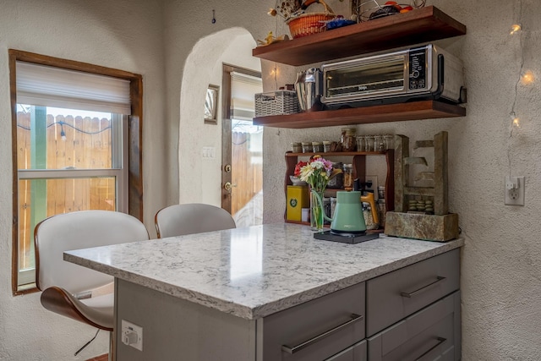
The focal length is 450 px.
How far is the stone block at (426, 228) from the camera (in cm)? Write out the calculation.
Opposite edges: (384, 227), (459, 228)
Real size ≈ 31.4 cm
Size in pixels = sqrt((459 - 384)^2 + (228 - 227)^2) = 75 px
Distance = focal length * real size / size in pixels = 450 * 31.4 / 75 = 188.4 cm
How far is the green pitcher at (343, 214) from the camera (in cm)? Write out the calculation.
Opposite edges: (312, 193), (360, 193)
Real size ≈ 20.0 cm
Size in pixels = 360 - 312 = 48 px
Distance = focal length * real size / size in pixels = 450 * 20.0 / 48 = 187.5 cm
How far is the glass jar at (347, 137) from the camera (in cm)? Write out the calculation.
Opposite edges: (348, 126), (348, 151)
Real size ≈ 12.0 cm
Size in pixels = 151 - 126 = 25 px
Distance = focal length * real size / size in pixels = 450 * 12.0 / 25 = 216.0 cm
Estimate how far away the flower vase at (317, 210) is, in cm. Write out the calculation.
Opposite edges: (317, 193), (317, 230)
Real size ≈ 17.7 cm
Size in pixels = 230 - 193 = 37 px
Distance = focal length * real size / size in pixels = 450 * 17.7 / 37 = 215.3 cm
